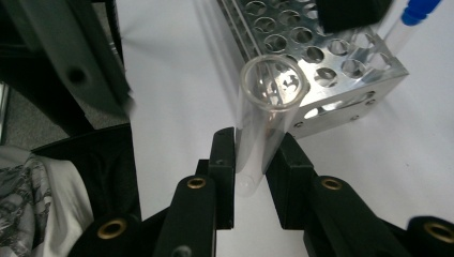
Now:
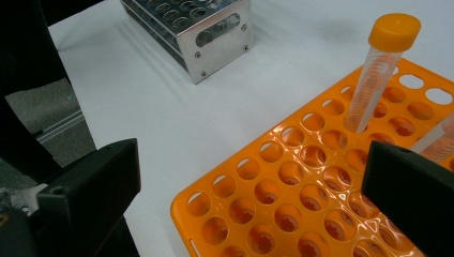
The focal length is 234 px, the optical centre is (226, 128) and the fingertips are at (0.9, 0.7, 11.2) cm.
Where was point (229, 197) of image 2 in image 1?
out of view
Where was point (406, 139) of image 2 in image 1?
out of view
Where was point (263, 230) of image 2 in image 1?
out of view
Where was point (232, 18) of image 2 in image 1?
[365, 94]
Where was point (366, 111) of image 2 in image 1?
out of view
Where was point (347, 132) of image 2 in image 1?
out of view
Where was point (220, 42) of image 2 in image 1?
[331, 114]
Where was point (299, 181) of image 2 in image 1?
out of view
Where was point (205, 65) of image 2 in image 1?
[298, 132]
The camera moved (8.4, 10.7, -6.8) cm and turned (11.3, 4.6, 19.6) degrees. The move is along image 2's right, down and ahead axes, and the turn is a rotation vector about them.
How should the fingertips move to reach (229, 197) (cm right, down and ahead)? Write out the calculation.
Match in image 1: out of view, so can't triangulate
Estimated depth ≈ 16.8 cm
Right of the camera = (x − centre x) × depth ÷ focal length = (229 − 226) × 16.8 ÷ 234 = 0.2 cm
Down from the camera = (y − centre y) × depth ÷ focal length = (197 − 128) × 16.8 ÷ 234 = 5.0 cm
From the fingertips = (right, down, depth) − fingertips = (0.2, 5.0, 16.8) − (0.9, 0.7, 11.2) = (-0.7, 4.3, 5.6) cm
Between the fingers? no
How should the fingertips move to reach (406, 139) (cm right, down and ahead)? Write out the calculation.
Match in image 1: out of view, so can't triangulate
Estimated depth ≈ 16.9 cm
Right of the camera = (x − centre x) × depth ÷ focal length = (406 − 226) × 16.9 ÷ 234 = 13.0 cm
Down from the camera = (y − centre y) × depth ÷ focal length = (139 − 128) × 16.9 ÷ 234 = 0.8 cm
From the fingertips = (right, down, depth) − fingertips = (13.0, 0.8, 16.9) − (0.9, 0.7, 11.2) = (12.1, 0.1, 5.7) cm
Between the fingers? no
